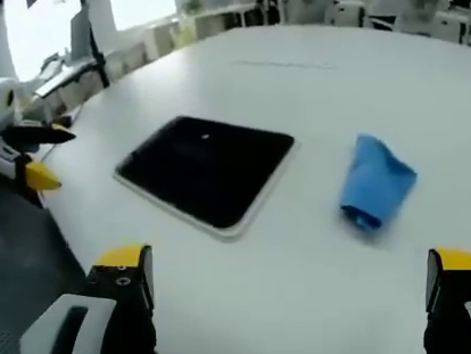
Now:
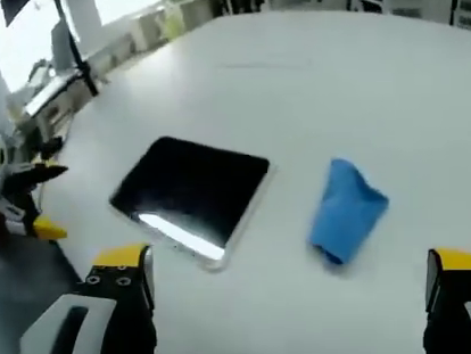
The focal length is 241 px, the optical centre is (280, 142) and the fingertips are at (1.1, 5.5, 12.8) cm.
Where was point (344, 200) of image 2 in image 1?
[373, 170]
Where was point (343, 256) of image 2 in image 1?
[380, 218]
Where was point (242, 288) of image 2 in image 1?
[258, 259]
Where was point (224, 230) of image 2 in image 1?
[244, 198]
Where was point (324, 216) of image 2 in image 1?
[354, 183]
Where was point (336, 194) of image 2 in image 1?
[364, 164]
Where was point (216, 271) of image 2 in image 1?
[232, 239]
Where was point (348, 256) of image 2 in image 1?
[383, 221]
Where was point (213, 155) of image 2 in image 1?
[233, 131]
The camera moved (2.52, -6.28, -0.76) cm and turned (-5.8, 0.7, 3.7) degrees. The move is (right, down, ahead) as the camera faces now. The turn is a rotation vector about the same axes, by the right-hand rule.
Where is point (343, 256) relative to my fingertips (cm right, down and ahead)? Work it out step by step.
Same point in image 1: (380, 218)
Lens distortion: too large to triangulate
Depth ≈ 18.9 cm
Right of the camera ≈ 5.5 cm
Down from the camera ≈ 10.0 cm
Offset = (right, down, depth) − fingertips = (5.5, 10.0, 18.9) − (1.1, 5.5, 12.8) = (4.4, 4.5, 6.1) cm
Between the fingers? no
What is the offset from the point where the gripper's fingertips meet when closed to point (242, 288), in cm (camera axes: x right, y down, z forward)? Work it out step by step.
Same point in image 1: (258, 259)
Lens distortion: too large to triangulate
Depth ≈ 20.6 cm
Right of the camera ≈ -3.7 cm
Down from the camera ≈ 14.6 cm
Offset = (right, down, depth) − fingertips = (-3.7, 14.6, 20.6) − (1.1, 5.5, 12.8) = (-4.8, 9.1, 7.8) cm
Between the fingers? no
